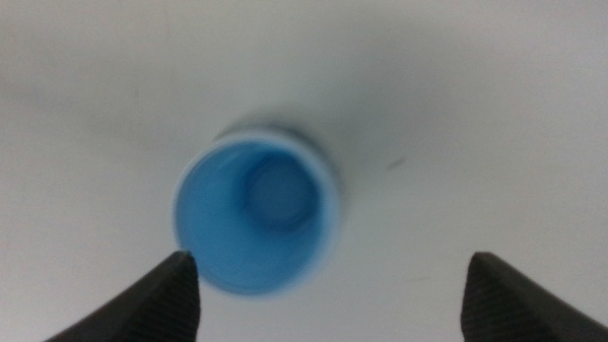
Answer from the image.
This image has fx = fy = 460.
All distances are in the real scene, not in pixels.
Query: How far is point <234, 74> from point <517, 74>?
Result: 15.5 centimetres
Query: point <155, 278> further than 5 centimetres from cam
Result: Yes
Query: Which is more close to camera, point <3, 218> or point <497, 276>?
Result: Point <497, 276>
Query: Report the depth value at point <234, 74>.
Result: 26.1 centimetres
